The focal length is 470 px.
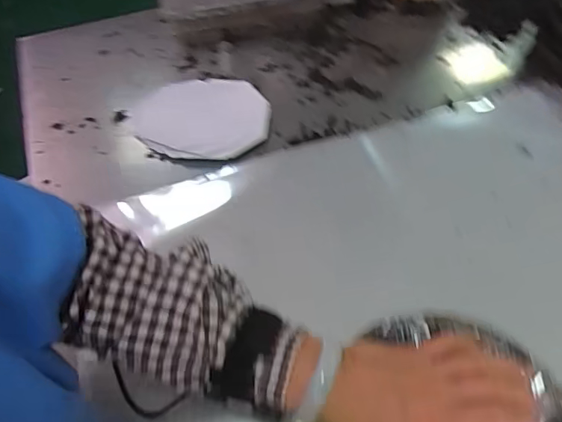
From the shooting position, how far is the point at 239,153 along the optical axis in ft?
2.084

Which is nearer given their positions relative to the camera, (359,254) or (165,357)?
(165,357)

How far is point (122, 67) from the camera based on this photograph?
0.755 m

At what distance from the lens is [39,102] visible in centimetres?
72.0

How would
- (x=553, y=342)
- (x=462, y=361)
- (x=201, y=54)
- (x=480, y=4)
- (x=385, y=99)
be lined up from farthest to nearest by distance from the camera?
(x=480, y=4) > (x=201, y=54) > (x=385, y=99) > (x=553, y=342) > (x=462, y=361)

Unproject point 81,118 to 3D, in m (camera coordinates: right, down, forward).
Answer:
(-0.296, -0.137, 0.695)

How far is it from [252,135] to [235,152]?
3.7cm

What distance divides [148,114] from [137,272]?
15.52 inches

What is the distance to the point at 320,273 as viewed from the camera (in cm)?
65.9

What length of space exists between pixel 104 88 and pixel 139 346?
515 millimetres

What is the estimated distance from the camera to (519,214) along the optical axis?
58.1 centimetres

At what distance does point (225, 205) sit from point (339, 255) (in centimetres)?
17.4

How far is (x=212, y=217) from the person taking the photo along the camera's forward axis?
0.653 meters

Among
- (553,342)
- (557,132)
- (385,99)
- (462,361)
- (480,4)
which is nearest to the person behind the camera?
(462,361)

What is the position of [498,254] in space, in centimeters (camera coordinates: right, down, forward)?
(27.1, 5.4, 58.3)

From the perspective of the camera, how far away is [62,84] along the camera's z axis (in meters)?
0.749

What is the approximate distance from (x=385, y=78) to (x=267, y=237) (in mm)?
312

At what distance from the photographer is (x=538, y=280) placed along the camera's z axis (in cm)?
56.5

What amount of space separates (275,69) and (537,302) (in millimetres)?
500

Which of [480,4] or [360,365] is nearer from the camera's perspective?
[360,365]

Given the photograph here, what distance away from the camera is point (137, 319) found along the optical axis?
1.129ft

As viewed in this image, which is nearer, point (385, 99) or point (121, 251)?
point (121, 251)

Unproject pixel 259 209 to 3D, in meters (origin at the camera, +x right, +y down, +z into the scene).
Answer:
(-0.030, -0.002, 0.652)
